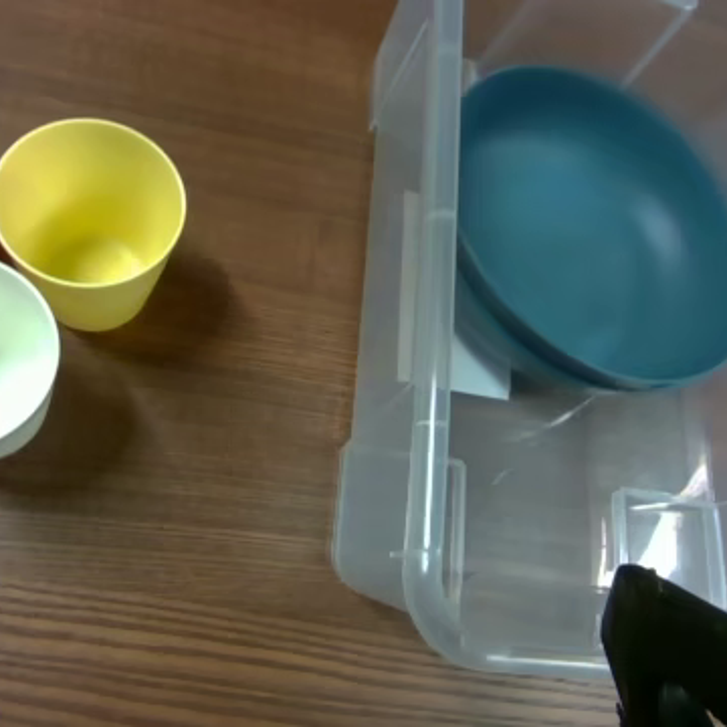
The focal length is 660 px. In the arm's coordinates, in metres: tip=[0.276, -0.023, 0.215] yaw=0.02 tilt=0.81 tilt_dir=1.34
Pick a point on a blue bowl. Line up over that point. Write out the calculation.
Blue bowl: at (604, 243)
Spot straight below the gripper: (165, 586)
Gap right in the image ≈ 0.257 m
Gap up in the image ≈ 0.207 m
Image right, in the arm's axes = (cos(yaw), sin(yaw)) = (cos(0.02), sin(0.02)) = (1.000, 0.020)
Image up, in the arm's axes = (-sin(yaw), cos(yaw)) = (-0.020, 1.000)
Move = gap right · image right + gap up · image up = 0.257 · (1.000, 0.020) + 0.207 · (-0.020, 1.000) = (0.253, 0.212) m
Target = tip + move = (0.276, -0.023) + (0.253, 0.212) = (0.529, 0.189) m
Distance to move = √(0.253² + 0.212²) = 0.330 m
Already lined up (within 0.02 m)? 0.330 ≥ 0.02, so no
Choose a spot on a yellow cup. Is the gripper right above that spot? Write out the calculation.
Yellow cup: at (87, 190)
Spot straight below the gripper: (165, 586)
Gap right in the image ≈ -0.052 m
Gap up in the image ≈ 0.178 m
Image right, in the arm's axes = (cos(yaw), sin(yaw)) = (cos(0.02), sin(0.02)) = (1.000, 0.020)
Image up, in the arm's axes = (-sin(yaw), cos(yaw)) = (-0.020, 1.000)
Move = gap right · image right + gap up · image up = -0.052 · (1.000, 0.020) + 0.178 · (-0.020, 1.000) = (-0.056, 0.177) m
Target = tip + move = (0.276, -0.023) + (-0.056, 0.177) = (0.220, 0.154) m
Distance to move = √((-0.056)² + 0.177²) = 0.186 m
Lined up (within 0.02 m)? 0.186 ≥ 0.02, so no
